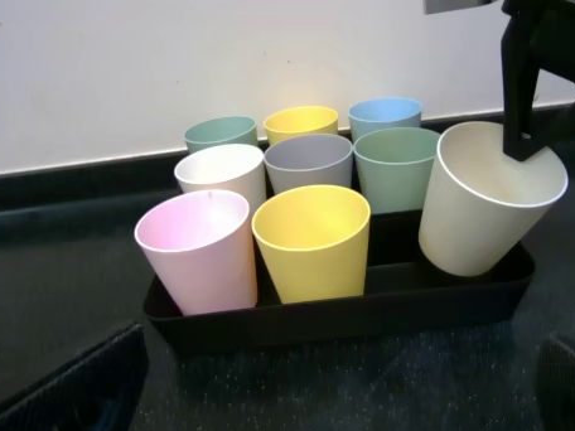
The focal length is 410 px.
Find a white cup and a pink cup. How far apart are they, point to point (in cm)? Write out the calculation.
White cup: pixel (486, 202), depth ≈ 22.4 cm
Pink cup: pixel (196, 250), depth ≈ 24.6 cm
Difference across the image ≈ 16.8 cm
Depth difference = 24.6 - 22.4 = 2.2 cm
Straight-line distance = √(difference across the image² + depth difference²) = √(16.8² + 2.2²) = 16.9 cm
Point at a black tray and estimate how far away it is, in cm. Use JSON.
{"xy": [341, 315], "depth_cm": 27.4}
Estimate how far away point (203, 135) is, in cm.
43.8
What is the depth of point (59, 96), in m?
0.46
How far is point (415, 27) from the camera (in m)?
0.44
